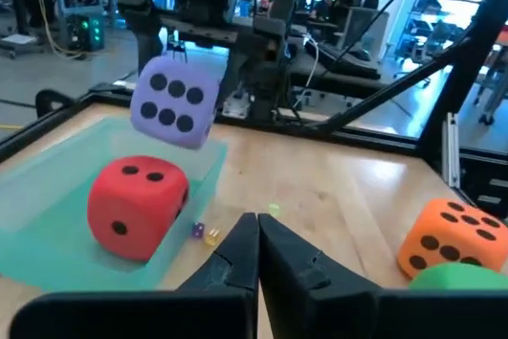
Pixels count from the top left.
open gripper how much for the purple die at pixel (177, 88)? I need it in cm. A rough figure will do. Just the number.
8
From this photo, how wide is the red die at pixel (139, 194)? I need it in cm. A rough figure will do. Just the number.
8
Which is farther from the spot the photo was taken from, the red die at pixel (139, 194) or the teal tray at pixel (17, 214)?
teal tray
